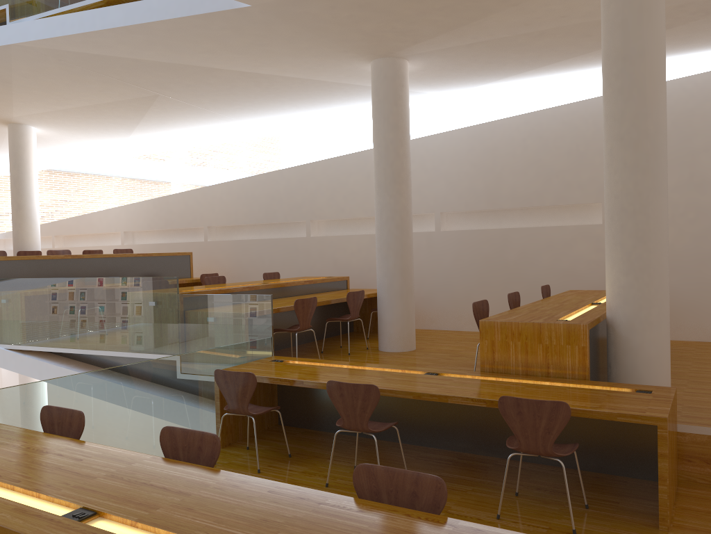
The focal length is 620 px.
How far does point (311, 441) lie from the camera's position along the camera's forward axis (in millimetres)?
4930

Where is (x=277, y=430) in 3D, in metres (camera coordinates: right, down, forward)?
(-0.67, 1.40, 5.26)

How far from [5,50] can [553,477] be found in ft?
23.6

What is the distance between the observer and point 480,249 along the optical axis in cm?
829

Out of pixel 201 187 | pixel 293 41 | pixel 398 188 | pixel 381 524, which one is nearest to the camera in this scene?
pixel 381 524

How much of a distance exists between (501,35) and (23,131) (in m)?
8.33

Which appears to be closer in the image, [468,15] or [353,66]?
[468,15]

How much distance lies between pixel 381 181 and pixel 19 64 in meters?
4.65

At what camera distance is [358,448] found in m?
4.74

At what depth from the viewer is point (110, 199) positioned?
40.3 feet

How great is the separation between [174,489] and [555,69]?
659 cm

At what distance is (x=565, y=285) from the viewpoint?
305 inches

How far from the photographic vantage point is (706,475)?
12.5 feet

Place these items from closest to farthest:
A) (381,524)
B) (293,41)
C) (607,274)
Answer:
(381,524) < (607,274) < (293,41)

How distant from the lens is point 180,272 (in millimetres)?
9760

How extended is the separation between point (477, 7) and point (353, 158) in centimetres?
412

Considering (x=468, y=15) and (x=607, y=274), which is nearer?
(x=607, y=274)

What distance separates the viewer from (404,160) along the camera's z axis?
686 cm

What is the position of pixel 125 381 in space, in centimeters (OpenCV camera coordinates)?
(-160, 79, 427)

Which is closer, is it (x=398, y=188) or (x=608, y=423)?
(x=608, y=423)

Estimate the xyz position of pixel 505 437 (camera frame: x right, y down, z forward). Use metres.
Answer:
(1.07, 1.21, 4.40)

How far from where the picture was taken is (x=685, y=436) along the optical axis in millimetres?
3848

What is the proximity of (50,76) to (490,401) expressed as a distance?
710 centimetres
